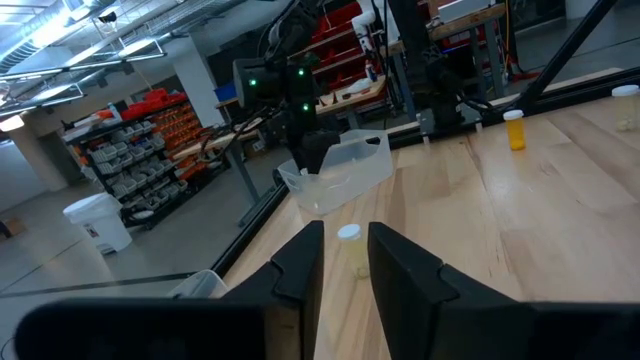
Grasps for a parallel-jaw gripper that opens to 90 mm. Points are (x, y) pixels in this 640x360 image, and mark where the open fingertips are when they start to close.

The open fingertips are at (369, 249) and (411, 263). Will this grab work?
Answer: No

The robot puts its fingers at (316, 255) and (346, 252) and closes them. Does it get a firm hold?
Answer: No

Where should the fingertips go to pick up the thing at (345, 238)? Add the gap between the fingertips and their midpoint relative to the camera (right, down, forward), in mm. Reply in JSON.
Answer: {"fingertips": [[341, 252], [373, 249]], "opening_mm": 40, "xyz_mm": [40, 78, 373]}

